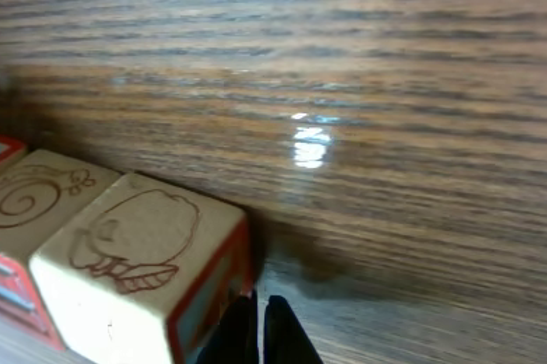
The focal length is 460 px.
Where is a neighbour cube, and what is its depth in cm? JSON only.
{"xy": [141, 270], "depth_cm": 7.9}
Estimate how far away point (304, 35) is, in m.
0.067
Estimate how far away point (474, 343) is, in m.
0.085
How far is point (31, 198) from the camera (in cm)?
9.8
